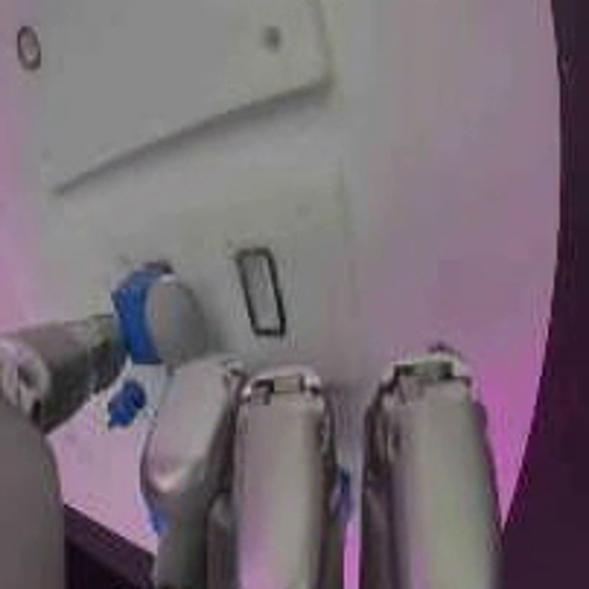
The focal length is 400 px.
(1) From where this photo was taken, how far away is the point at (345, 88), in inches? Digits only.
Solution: 3.7
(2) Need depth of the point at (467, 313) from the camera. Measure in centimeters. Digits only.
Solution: 10.5
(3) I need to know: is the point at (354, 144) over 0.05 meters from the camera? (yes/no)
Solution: Yes
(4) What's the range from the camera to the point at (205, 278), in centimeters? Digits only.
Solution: 12.2
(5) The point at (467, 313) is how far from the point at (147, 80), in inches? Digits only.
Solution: 3.8
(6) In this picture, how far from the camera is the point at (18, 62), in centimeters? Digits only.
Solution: 10.8
